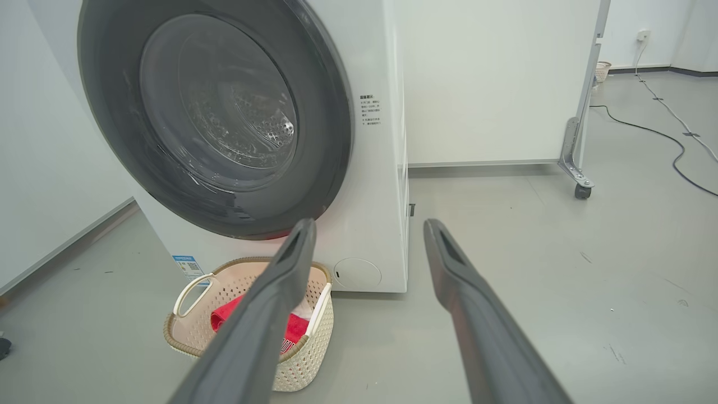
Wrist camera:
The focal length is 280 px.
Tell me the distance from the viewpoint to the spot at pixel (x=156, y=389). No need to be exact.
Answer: 52 centimetres
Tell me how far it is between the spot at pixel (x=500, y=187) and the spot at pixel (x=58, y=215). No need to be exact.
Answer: 157 centimetres
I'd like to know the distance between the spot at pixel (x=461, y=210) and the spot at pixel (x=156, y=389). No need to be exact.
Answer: 91 centimetres
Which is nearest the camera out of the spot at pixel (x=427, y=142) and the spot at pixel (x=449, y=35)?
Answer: The spot at pixel (x=449, y=35)
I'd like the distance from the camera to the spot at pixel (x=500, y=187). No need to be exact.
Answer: 101 centimetres
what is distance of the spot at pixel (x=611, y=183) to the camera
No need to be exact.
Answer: 93 centimetres
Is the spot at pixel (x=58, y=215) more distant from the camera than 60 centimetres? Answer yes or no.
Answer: Yes
